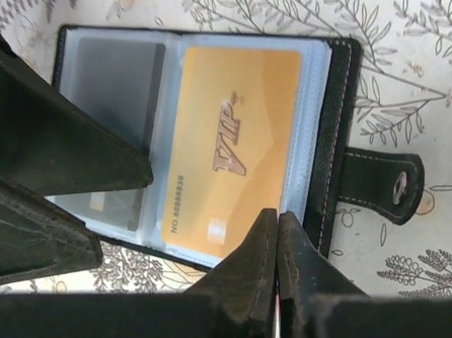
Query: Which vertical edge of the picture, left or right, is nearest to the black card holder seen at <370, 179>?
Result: right
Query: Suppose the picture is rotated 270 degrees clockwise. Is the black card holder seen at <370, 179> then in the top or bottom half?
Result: top
